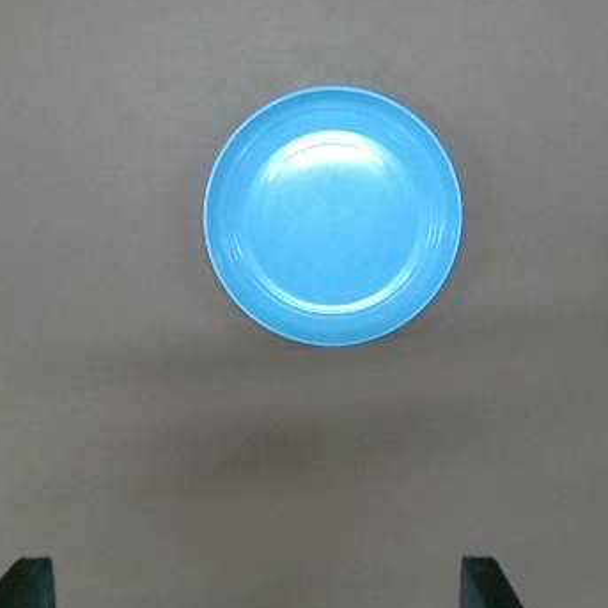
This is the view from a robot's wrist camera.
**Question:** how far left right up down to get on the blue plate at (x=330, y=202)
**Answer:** right by 31 mm, up by 115 mm

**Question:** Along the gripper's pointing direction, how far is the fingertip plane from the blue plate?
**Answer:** 390 mm

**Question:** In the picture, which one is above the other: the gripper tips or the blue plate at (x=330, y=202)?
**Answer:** the blue plate at (x=330, y=202)

